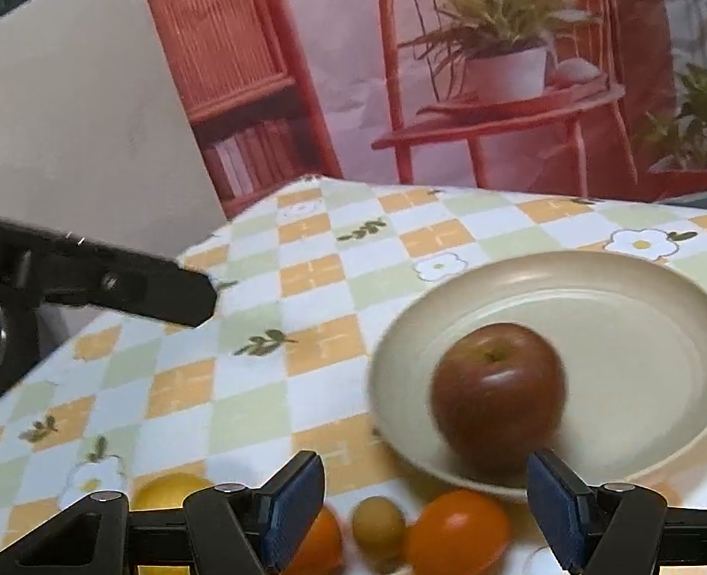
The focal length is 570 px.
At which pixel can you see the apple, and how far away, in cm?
[498, 390], 21.9 cm

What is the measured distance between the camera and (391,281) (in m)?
0.437

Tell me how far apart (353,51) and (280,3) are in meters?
0.140

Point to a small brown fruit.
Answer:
(380,523)

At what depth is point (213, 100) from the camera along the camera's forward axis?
85.8 centimetres

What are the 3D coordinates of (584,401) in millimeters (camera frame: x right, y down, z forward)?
(116, 57, 265)

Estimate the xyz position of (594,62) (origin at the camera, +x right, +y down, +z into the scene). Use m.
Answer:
(0.404, -0.398, 0.866)

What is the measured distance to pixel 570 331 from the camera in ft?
1.024

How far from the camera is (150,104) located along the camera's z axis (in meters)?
1.140

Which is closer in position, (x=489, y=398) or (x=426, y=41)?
(x=489, y=398)

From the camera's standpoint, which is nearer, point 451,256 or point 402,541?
point 402,541

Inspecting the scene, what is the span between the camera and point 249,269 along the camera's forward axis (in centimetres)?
53.4

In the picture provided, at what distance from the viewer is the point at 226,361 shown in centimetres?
40.6

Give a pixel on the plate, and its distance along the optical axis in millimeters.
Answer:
(642, 284), 309 millimeters

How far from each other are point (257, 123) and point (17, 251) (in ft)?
2.656

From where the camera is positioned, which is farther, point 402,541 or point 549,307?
point 549,307

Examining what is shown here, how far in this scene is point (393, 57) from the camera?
33.64 inches

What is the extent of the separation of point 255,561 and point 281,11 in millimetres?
872

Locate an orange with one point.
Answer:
(456, 538)

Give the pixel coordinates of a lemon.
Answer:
(171,493)

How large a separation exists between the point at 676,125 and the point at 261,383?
94.3cm

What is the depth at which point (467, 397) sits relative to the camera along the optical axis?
22.5 cm
